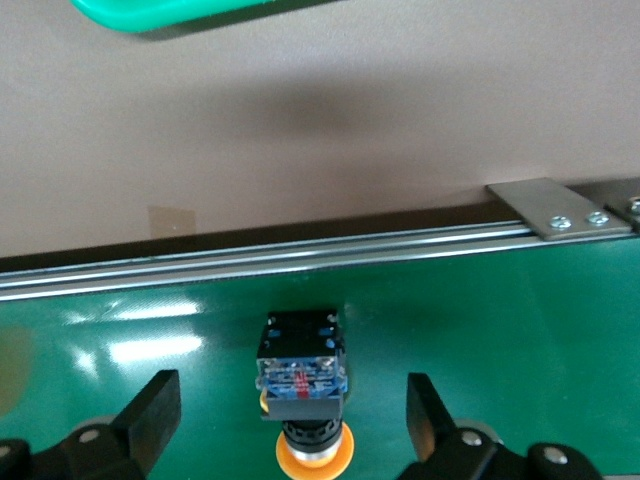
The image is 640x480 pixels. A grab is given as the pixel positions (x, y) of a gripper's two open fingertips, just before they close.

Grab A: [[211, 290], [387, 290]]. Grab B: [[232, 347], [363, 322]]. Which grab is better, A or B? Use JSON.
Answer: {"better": "B", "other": "misses"}

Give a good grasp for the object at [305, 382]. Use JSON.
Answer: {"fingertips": [[239, 357], [370, 375]]}

